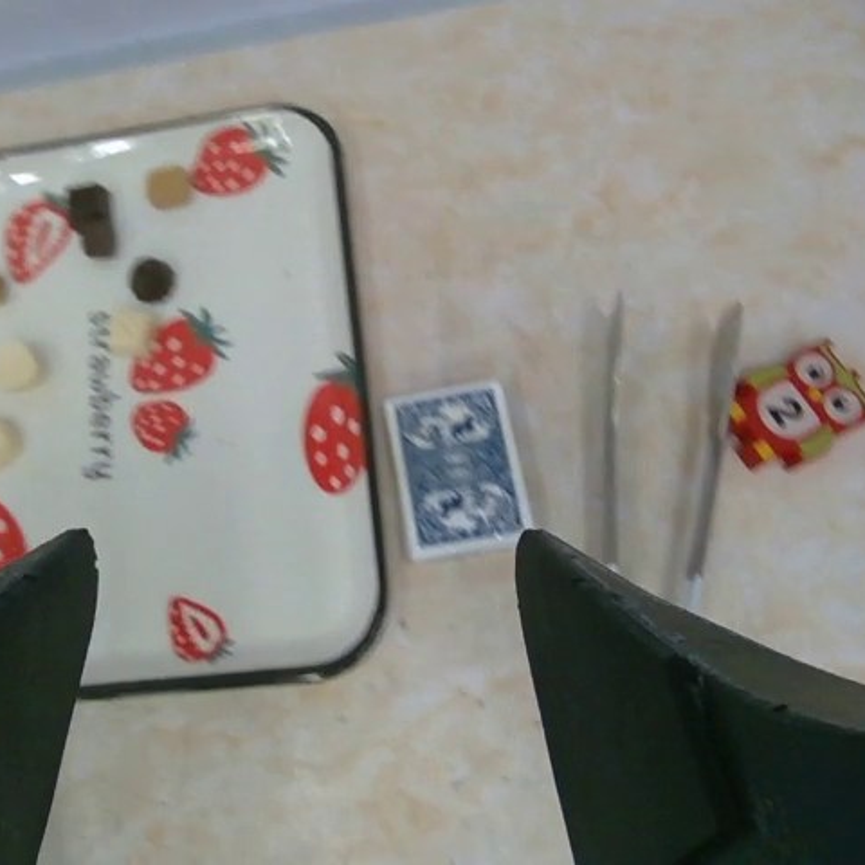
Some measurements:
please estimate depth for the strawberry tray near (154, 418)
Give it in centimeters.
It's roughly 46.6cm from the lens.

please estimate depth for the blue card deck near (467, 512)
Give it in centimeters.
It's roughly 41.0cm from the lens.

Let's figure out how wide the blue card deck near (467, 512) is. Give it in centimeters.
6.4cm

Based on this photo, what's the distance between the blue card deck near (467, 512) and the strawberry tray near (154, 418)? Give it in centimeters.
I'd say 19.3cm.

